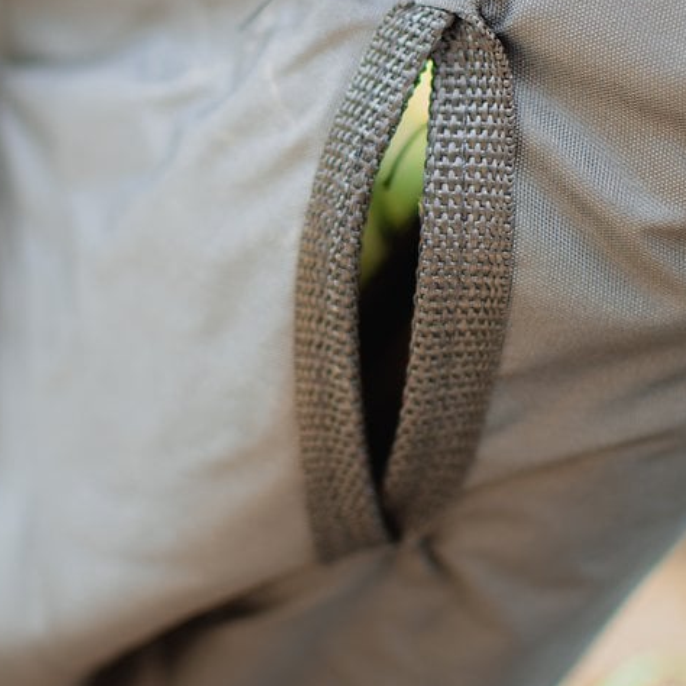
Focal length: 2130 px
(1) I'd like the distance from the camera to the woven strap loop. I need it in centimeters.
Solution: 35.4 cm
(2) I'd like the distance from the camera to point (97, 298). I need it in centimeters.
Solution: 41.6 cm
(3) I'd like the distance from the camera to point (473, 562). I need it in centimeters.
Solution: 39.1 cm
(4) I'd like the distance from the camera to point (521, 20). I need it in centimeters.
Solution: 34.6 cm
(5) I'd like the distance from the camera to point (300, 414). I need it in centimeters.
Solution: 37.4 cm
(6) Estimate the real-world distance between the woven strap loop at pixel (439, 282) and point (97, 298). I need it in centimeters.
Solution: 8.8 cm
(7) What is the direct line distance between point (521, 20) and point (473, 562)? I need it in centimeters.
Solution: 10.6 cm
